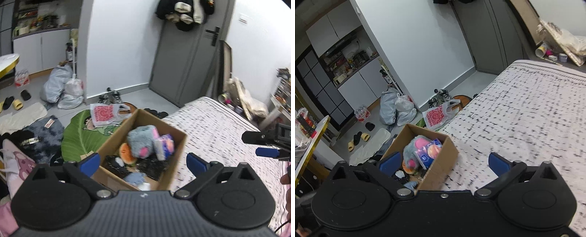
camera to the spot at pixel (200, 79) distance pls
1.320 meters.
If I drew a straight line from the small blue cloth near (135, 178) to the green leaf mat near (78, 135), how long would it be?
0.850 meters.
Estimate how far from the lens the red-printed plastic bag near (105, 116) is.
1.110 meters.
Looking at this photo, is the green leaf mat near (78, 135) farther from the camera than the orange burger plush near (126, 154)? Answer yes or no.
Yes.
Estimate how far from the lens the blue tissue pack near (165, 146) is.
0.319 meters.
